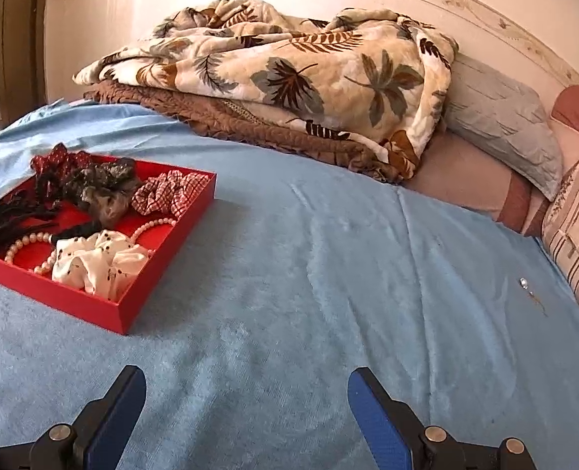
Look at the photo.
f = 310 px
<question>i need the depth for the surface at (x=406, y=45)</question>
<answer>Approximately 21.0in.</answer>
<question>Let me know the depth of the surface at (x=19, y=425).</question>
<answer>Approximately 4.3in.</answer>
<question>Would the surface at (x=202, y=162) be farther from the viewpoint than the surface at (x=37, y=75)?</question>
<answer>No.</answer>
<question>is the camera less than 10in away from the surface at (x=444, y=119)</question>
<answer>No.</answer>
<question>Tell me the distance between the camera and the surface at (x=37, y=342).</question>
<answer>Approximately 6.4in.</answer>
<question>If you stretched a string from the surface at (x=444, y=119) straight to the surface at (x=202, y=162), how long would it be?</question>
<answer>Approximately 18.6in.</answer>
<question>What distance is there between the surface at (x=406, y=45) and the surface at (x=37, y=342)?</question>
<answer>Approximately 29.9in.</answer>
